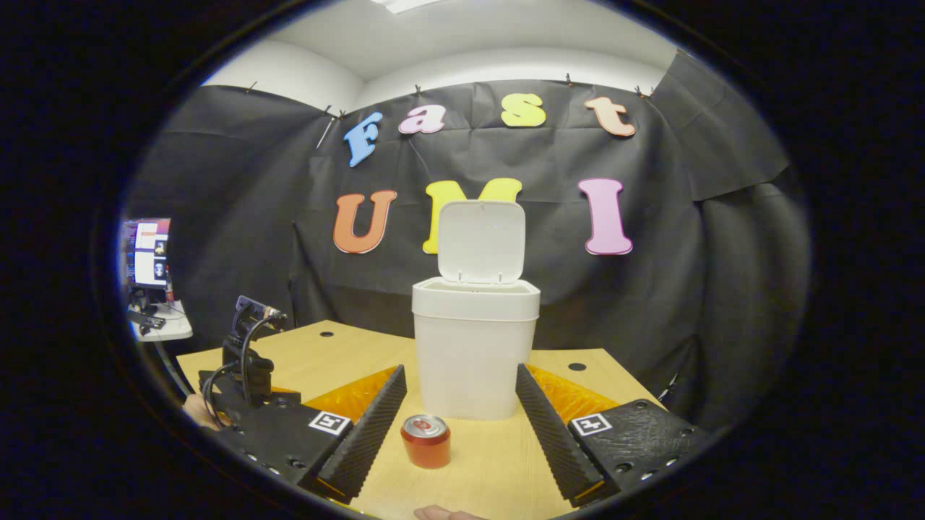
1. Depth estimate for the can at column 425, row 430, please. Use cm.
Somewhere near 21.5 cm.
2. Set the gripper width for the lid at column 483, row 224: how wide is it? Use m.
My estimate is 0.186 m.
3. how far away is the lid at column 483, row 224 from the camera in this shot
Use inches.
19.0 in from the camera.
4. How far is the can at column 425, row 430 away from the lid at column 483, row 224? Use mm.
My estimate is 437 mm.
